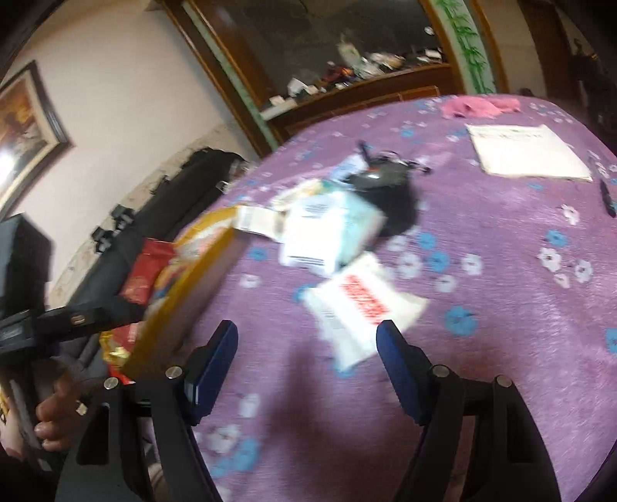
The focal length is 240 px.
How much distance separates the camera from the spot at pixel (176, 208)? No need to be exact.
It's about 123 cm away.
Compute the depth difference, the black sofa @ (162, 209) minus the larger white pack @ (328, 232). No need to be exact.
by 97 cm
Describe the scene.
Two dark gripper fingers reach over a cluttered table, with white packets, a black container and a yellow-edged box ahead of them. A sheet of paper and a pink cloth lie farther back. Behind are a framed picture on a pale wall and a wooden unit with items on its shelf.
Looking at this photo, what's the depth of the spot at pixel (167, 262)? No need to be exact.
Close to 30 cm.
Need the closer of the spot at pixel (285, 370) and the spot at pixel (233, 260) to the camera.
Going with the spot at pixel (285, 370).
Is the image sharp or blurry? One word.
Blurry
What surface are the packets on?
They are on a table covered with a purple cloth with blue and white flowers.
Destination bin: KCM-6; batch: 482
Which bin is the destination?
Bin KCM-6
